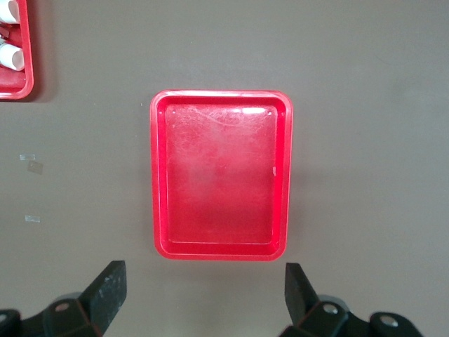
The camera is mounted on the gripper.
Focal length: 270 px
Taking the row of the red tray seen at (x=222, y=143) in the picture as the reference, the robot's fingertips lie below it.
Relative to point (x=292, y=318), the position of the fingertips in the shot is higher.
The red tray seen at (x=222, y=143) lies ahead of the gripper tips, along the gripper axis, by 15.1 in.
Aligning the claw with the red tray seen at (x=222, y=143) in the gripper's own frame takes 0.2 in right and 2.6 in up.
